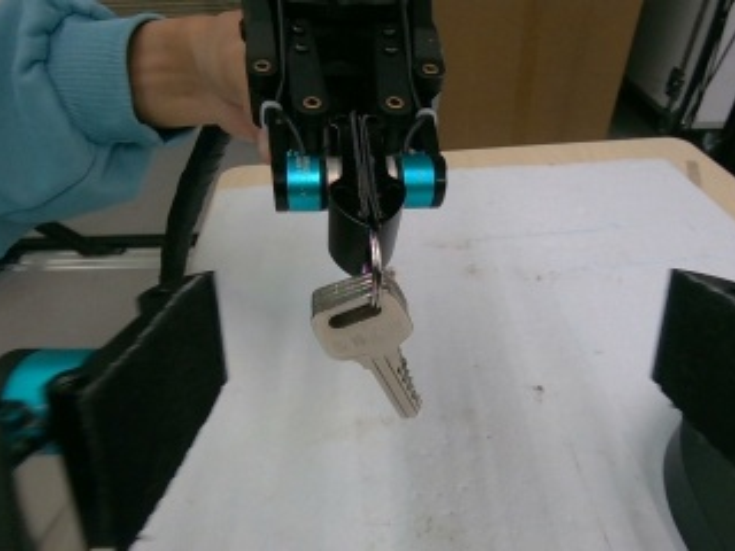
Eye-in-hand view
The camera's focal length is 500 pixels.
Query: Next, the distance between point x=651, y=184 and the silver keys at x=364, y=338. I need it in cm.
Result: 50 cm
Query: Between the silver keys at x=364, y=338 and point x=651, y=184, which is further from where the shot was taken?
Result: Point x=651, y=184
Query: How far back from the lens is point x=687, y=471? I need it in cm.
Result: 24 cm
Query: Point x=79, y=272 or point x=382, y=421, farther from camera?
Result: Point x=79, y=272
Query: Give me the depth of point x=113, y=255. I need it in cm.
Result: 141 cm
Query: How far back from the lens is point x=472, y=448? I need it in cm.
Result: 29 cm
Query: Determine the distance from point x=472, y=448 to point x=455, y=474. I need it in cm.
Result: 2 cm
Query: Find the distance between point x=382, y=421 and point x=113, y=255. I need it in cm.
Result: 132 cm
